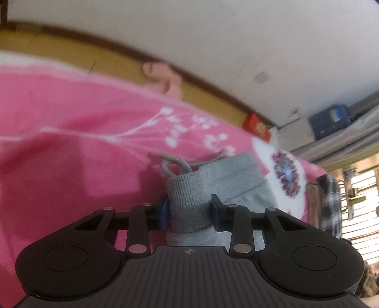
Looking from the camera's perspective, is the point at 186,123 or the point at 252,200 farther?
the point at 186,123

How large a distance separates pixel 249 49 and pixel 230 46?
105 millimetres

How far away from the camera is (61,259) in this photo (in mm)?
45

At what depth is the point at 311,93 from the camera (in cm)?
102.5

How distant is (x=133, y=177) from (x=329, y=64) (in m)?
1.261

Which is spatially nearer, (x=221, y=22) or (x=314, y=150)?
(x=221, y=22)

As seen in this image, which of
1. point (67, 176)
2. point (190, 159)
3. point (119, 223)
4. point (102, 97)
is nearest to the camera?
point (119, 223)

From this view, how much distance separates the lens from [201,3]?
57.0cm

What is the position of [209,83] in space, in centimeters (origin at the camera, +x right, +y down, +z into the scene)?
(12.1, -45.7, 104.8)

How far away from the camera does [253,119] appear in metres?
1.225

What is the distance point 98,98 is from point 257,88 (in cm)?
111.5

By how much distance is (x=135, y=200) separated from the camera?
16.0cm

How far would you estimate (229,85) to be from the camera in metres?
1.067

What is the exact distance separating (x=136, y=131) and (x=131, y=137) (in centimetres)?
1.1

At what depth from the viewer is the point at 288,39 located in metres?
0.685

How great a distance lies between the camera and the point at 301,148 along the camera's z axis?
4.191 feet

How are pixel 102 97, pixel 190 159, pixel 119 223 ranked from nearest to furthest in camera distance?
pixel 119 223
pixel 102 97
pixel 190 159

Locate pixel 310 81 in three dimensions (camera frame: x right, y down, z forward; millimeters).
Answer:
(814, -502, 928)

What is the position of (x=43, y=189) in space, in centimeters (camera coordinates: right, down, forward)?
(-12.4, 2.8, 11.0)

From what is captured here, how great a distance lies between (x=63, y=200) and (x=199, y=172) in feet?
0.393

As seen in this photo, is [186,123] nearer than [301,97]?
Yes

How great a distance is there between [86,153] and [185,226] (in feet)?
0.357

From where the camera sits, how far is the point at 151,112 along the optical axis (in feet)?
0.692
